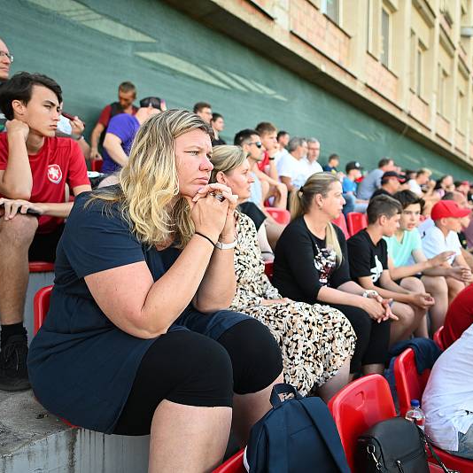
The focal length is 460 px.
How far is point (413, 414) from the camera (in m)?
2.12
